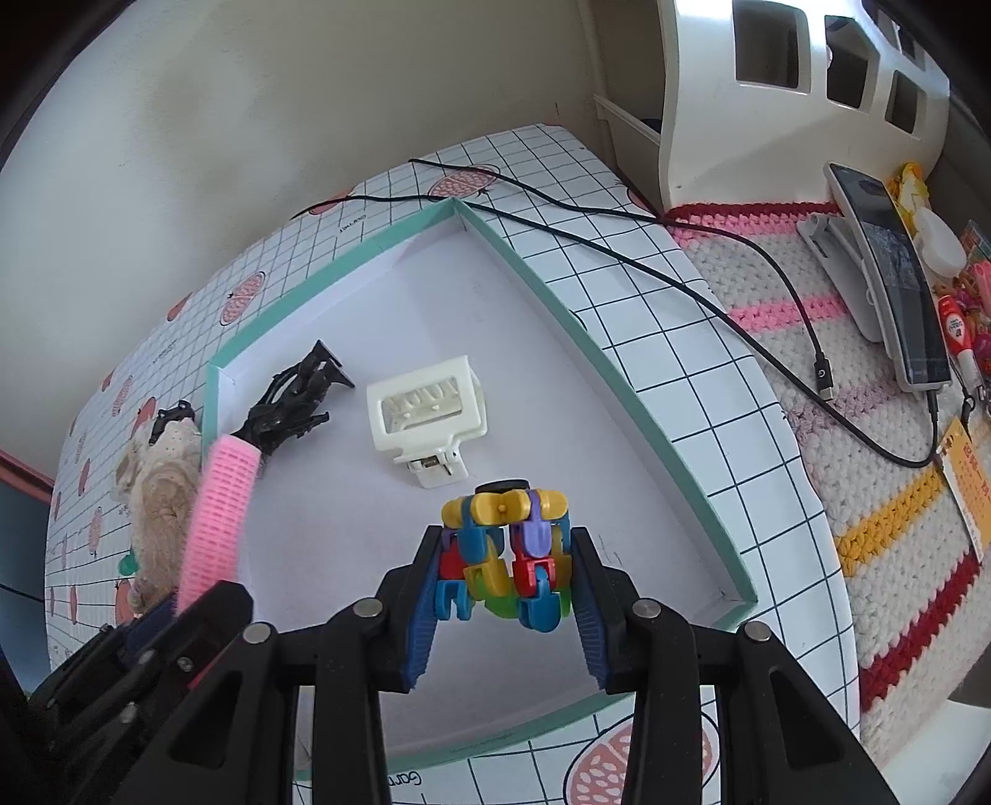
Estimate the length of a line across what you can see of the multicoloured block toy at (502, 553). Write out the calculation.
Real size ≈ 3.7 cm
Edge pixels: (441, 548), (571, 559)
Size in the image = √((571 - 441)² + (559 - 548)²) = 130 px
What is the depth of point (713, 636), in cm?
7.1
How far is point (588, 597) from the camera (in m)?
0.090
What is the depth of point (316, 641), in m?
0.072
